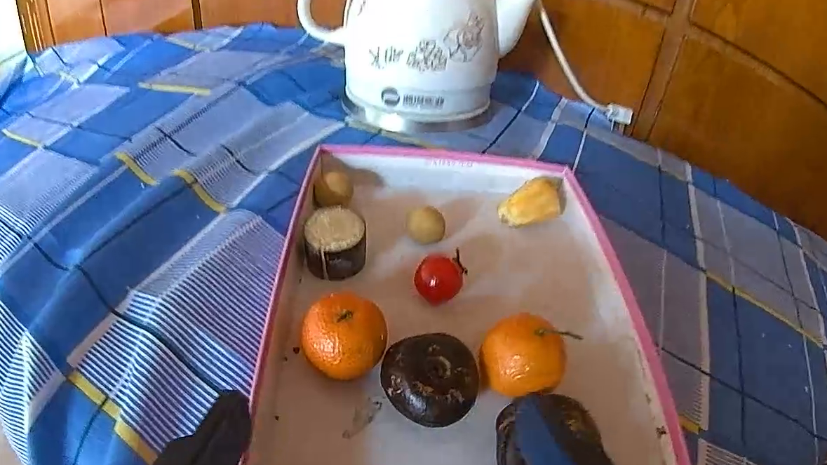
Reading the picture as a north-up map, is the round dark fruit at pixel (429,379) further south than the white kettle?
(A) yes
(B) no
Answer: A
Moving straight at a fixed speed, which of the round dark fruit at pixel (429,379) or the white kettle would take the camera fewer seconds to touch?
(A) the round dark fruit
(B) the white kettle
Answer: A
